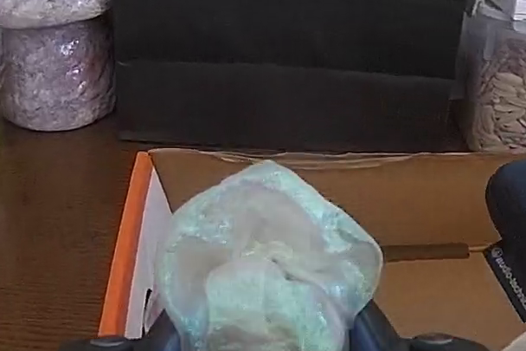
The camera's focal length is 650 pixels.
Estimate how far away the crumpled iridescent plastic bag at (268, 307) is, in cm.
13.0
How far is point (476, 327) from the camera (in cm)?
32.9
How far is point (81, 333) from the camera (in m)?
0.317
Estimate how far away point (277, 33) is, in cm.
46.3
